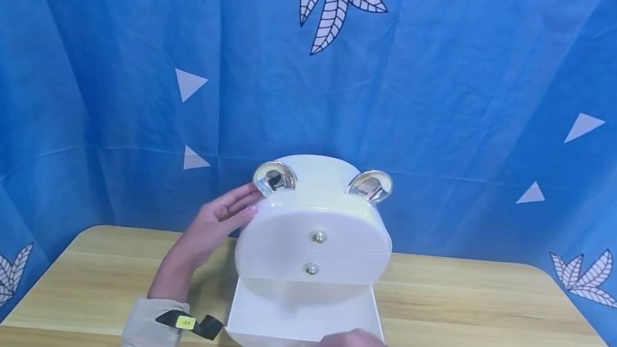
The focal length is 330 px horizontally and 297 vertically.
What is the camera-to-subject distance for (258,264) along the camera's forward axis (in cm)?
48.0

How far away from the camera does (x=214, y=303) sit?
54.7 centimetres

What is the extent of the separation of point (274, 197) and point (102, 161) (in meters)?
0.354

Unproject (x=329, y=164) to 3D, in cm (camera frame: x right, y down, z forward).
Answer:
(3.4, -1.6, 56.9)

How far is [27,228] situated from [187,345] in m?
0.351

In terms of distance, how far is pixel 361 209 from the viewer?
475 mm

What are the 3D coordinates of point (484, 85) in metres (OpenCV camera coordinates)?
(0.255, -0.141, 0.523)

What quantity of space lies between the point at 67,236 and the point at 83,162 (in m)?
0.172

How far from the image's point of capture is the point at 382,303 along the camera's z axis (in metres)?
0.657

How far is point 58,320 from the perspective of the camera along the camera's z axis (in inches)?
18.30

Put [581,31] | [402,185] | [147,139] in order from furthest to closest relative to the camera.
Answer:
[402,185] → [147,139] → [581,31]

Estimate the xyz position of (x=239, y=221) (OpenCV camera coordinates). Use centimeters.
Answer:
(-9.3, 7.2, 43.5)

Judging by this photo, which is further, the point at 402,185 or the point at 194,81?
the point at 402,185

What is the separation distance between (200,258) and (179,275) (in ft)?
0.112

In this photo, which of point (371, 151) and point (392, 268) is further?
point (392, 268)

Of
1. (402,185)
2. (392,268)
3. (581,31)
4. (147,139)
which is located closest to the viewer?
(581,31)

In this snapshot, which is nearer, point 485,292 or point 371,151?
point 371,151

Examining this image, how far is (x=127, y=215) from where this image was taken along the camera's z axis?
26.27 inches

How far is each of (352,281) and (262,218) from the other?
186 millimetres

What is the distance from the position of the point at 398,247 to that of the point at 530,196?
0.872ft

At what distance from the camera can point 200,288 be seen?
21.63 inches

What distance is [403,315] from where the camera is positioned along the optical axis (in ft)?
2.010

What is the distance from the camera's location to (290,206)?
468mm
